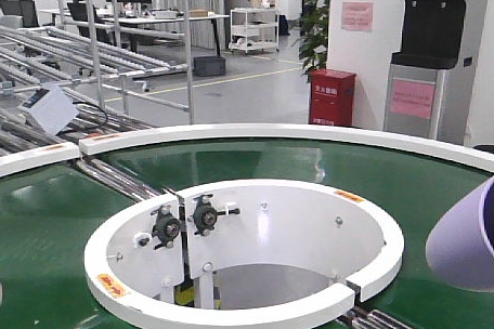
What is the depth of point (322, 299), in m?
0.869
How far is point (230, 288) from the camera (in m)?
2.462
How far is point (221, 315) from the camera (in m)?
0.833
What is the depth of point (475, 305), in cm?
93.1
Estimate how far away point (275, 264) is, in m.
1.422
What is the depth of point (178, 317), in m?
0.830
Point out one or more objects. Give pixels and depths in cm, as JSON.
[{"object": "steel roller rack", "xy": [42, 79], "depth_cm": 238.0}, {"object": "white power supply box", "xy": [50, 106], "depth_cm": 199.2}, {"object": "black water dispenser", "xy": [431, 89], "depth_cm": 331.4}]
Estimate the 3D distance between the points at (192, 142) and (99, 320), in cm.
99.7
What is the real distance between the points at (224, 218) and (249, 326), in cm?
57.1
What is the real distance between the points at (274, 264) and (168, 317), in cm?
62.1
